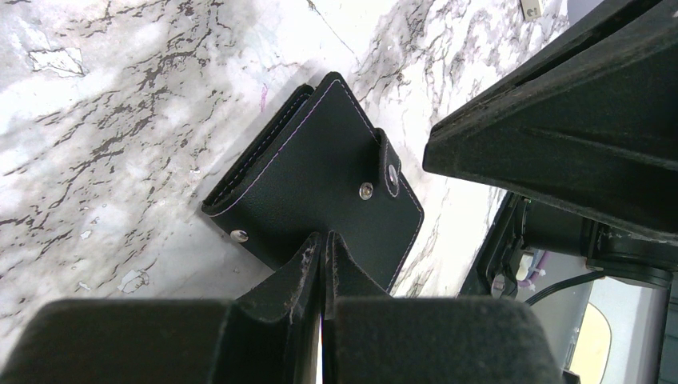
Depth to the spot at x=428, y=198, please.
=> about 24.2 centimetres
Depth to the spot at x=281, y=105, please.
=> about 14.8 centimetres
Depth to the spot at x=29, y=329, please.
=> about 3.3 centimetres
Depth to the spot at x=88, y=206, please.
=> about 10.3 centimetres
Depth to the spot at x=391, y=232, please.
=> about 18.3 centimetres
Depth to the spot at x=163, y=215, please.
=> about 11.9 centimetres
